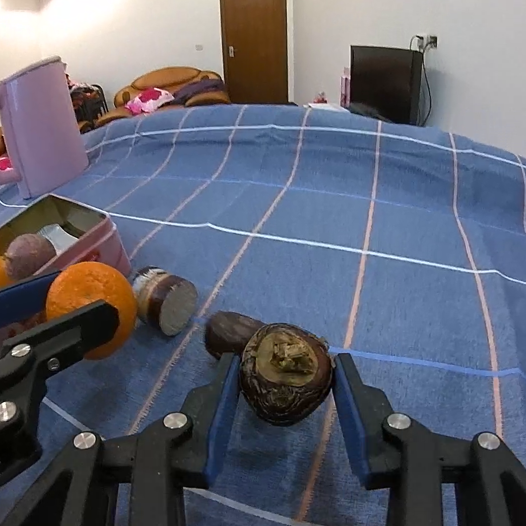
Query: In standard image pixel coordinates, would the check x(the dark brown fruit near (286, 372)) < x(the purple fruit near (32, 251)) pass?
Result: no
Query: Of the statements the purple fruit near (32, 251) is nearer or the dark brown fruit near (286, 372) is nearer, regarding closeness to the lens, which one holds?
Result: the dark brown fruit is nearer
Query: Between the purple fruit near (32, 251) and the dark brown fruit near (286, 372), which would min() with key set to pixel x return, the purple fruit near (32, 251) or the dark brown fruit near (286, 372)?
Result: the purple fruit
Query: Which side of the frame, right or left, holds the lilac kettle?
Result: left
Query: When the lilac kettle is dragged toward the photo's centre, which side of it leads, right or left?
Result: right
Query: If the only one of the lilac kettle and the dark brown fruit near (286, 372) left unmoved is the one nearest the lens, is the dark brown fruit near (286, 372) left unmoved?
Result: yes
